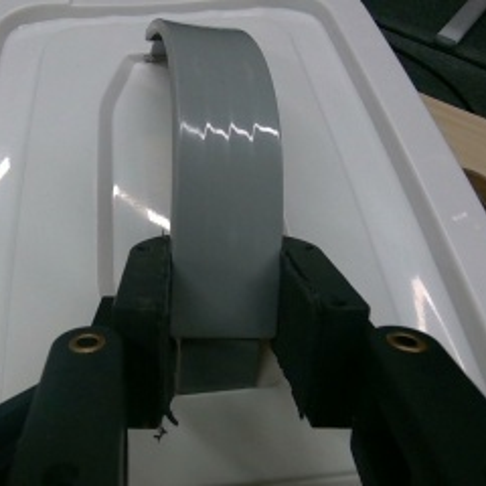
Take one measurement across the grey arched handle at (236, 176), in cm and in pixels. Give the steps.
Real size ≈ 2.5 cm
Endpoints: (173, 182), (282, 172)
Size in pixels = √((282 - 173)² + (182 - 172)²) = 109 px
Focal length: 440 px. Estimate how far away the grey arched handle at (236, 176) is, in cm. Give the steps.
Distance from the camera = focal length × real size / size in pixels = 440 × 2.5 / 109 = 10.1 cm
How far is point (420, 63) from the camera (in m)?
1.352
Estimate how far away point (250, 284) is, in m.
0.098
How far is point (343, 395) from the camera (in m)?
0.078
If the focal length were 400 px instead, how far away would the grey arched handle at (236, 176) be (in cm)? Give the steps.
Distance from the camera = focal length × real size / size in pixels = 400 × 2.5 / 109 = 9.2 cm
